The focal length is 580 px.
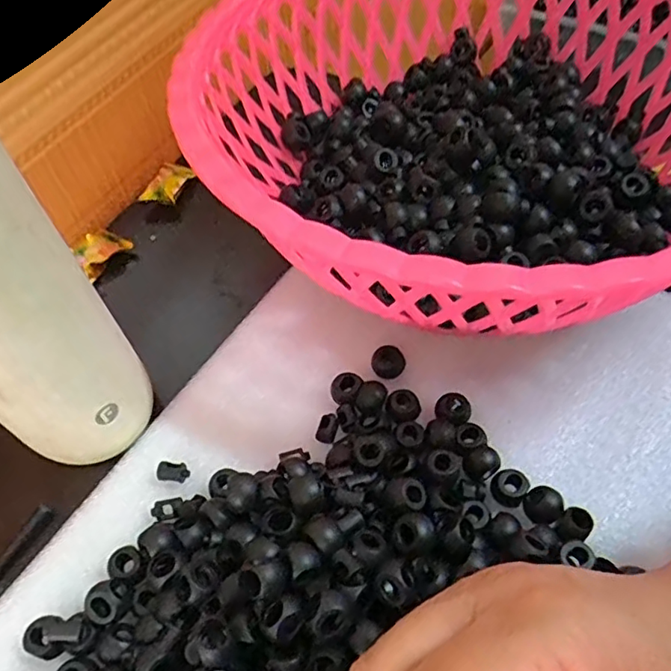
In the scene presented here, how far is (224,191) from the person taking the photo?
9.74 inches

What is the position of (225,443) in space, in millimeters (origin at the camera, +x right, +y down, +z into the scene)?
(-56, 57, 294)

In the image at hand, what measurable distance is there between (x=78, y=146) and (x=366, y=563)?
0.307 metres

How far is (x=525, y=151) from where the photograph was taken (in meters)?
0.325

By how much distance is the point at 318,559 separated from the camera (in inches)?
8.56

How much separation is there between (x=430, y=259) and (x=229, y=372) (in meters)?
0.149

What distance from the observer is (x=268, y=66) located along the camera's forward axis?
0.382 m

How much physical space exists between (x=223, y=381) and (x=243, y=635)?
0.144 m

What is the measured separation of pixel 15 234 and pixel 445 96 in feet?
0.942

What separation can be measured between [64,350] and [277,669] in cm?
15.0

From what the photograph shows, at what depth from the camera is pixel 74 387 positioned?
0.826 ft

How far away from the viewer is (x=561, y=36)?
40.4 cm

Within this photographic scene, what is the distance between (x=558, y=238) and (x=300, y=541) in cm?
19.1

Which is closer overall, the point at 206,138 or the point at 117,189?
the point at 206,138

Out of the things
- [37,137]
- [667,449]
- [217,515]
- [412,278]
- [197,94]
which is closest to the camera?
[412,278]

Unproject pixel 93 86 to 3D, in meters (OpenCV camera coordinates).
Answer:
(-0.143, -0.144, 0.374)

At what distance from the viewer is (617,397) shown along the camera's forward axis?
294 millimetres

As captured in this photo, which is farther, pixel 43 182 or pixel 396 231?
pixel 43 182

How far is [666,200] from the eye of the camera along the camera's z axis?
1.053ft

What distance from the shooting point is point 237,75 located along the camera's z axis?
35.7cm

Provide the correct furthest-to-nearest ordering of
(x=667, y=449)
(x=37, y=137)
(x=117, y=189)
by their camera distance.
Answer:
(x=117, y=189), (x=37, y=137), (x=667, y=449)

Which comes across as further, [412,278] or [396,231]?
[396,231]

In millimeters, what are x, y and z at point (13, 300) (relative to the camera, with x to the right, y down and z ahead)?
(-114, -11, 213)
